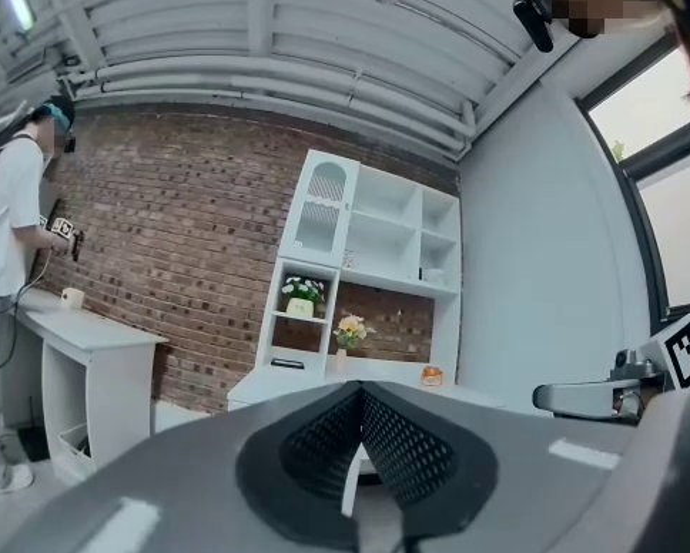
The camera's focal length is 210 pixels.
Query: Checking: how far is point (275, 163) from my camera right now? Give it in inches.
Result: 55.3
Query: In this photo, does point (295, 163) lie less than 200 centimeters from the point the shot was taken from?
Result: yep
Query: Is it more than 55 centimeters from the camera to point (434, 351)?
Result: yep
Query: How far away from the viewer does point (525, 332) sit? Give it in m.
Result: 0.988
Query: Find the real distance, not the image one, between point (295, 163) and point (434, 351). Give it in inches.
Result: 62.8
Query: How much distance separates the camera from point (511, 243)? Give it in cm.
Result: 119.1
